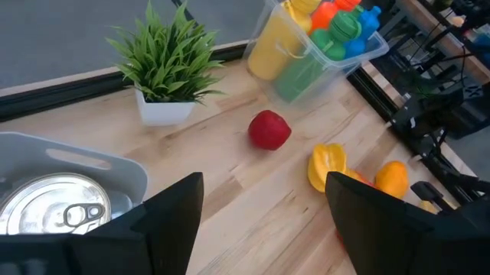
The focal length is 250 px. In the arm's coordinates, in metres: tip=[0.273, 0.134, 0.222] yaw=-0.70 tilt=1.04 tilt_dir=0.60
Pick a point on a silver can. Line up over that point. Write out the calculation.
Silver can: pixel (58, 203)
Where the gripper would land: (172, 266)
Error right in the image ≈ -0.122 m
Error up in the image ≈ 0.039 m
Image right, in the arm's axes = (cos(yaw), sin(yaw)) = (cos(-0.70), sin(-0.70)) = (0.765, -0.644)
Image up, in the arm's axes = (-sin(yaw), cos(yaw)) = (0.644, 0.765)
Move = error right * image right + error up * image up = -0.122 * (0.765, -0.644) + 0.039 * (0.644, 0.765) = (-0.068, 0.108) m
Goal = tip + move = (0.273, 0.134) + (-0.068, 0.108) = (0.205, 0.242) m
Length of the move = sqrt((-0.068)^2 + 0.108^2) = 0.128 m
Lined up to begin with (within 0.02 m)? 0.128 >= 0.02, so no
